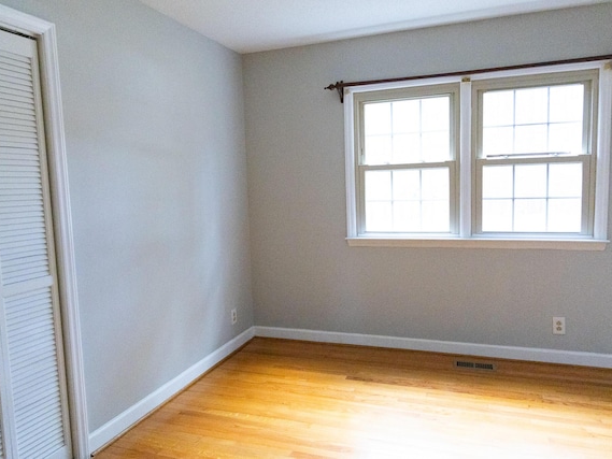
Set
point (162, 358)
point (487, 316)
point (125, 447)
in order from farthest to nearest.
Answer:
1. point (487, 316)
2. point (162, 358)
3. point (125, 447)

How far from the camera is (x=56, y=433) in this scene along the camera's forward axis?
2.05 meters

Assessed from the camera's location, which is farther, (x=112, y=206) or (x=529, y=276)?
(x=529, y=276)

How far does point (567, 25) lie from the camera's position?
286 cm

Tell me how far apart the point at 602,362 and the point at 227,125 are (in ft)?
10.7

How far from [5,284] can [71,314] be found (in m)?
0.34

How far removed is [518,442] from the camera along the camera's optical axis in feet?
7.17

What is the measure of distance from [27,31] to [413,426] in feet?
8.95

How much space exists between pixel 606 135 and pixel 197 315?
10.00 feet

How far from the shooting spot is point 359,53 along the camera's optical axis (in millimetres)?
3328

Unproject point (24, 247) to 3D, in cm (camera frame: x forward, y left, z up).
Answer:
(190, 126, -8)

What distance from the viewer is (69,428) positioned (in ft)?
6.93

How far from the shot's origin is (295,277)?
371 cm

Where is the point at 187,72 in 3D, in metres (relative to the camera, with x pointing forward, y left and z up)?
(2.96, 0.82, 1.09)

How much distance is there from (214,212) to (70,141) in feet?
4.38

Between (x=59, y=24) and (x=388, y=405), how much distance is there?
270cm

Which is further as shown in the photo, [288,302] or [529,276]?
[288,302]

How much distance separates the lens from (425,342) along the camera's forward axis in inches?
134

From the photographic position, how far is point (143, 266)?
8.43 feet

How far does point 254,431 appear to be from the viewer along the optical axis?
2357 mm

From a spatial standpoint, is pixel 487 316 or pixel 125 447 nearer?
pixel 125 447

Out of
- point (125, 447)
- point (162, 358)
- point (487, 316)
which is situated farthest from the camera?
point (487, 316)

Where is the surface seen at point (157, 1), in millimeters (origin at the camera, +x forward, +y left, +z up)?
(2531, 883, 1355)
